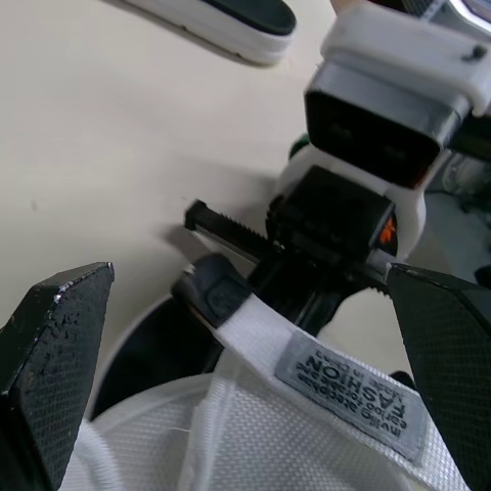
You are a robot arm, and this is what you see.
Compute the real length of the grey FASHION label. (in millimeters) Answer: 41
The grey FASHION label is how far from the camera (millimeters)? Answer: 106
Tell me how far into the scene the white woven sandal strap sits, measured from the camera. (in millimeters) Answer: 114
